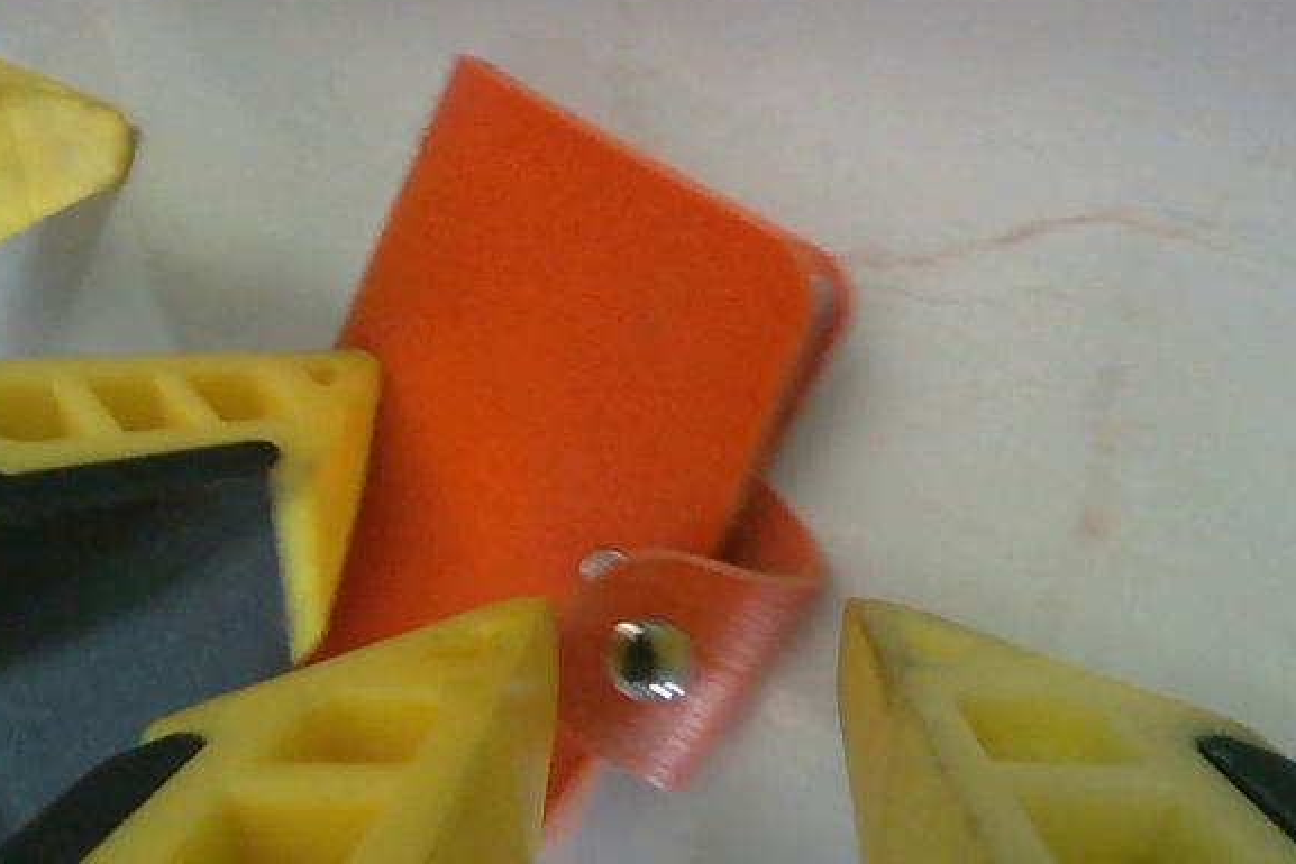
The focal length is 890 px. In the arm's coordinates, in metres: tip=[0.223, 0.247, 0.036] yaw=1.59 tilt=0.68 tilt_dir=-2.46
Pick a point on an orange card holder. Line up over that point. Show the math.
Orange card holder: at (596, 337)
Going straight down, the gripper lands at: (732, 618)
Error right in the image ≈ -0.020 m
Error up in the image ≈ 0.033 m
Image right, in the arm's axes = (cos(yaw), sin(yaw)) = (cos(1.59), sin(1.59)) = (-0.019, 1.000)
Image up, in the arm's axes = (-sin(yaw), cos(yaw)) = (-1.000, -0.019)
Move = error right · image right + error up · image up = -0.020 · (-0.019, 1.000) + 0.033 · (-1.000, -0.019) = (-0.033, -0.021) m
Goal = tip + move = (0.223, 0.247) + (-0.033, -0.021) = (0.190, 0.226) m
Length of the move = √((-0.033)² + (-0.021)²) = 0.039 m
Lined up before the move (within 0.02 m)? 0.039 ≥ 0.02, so no
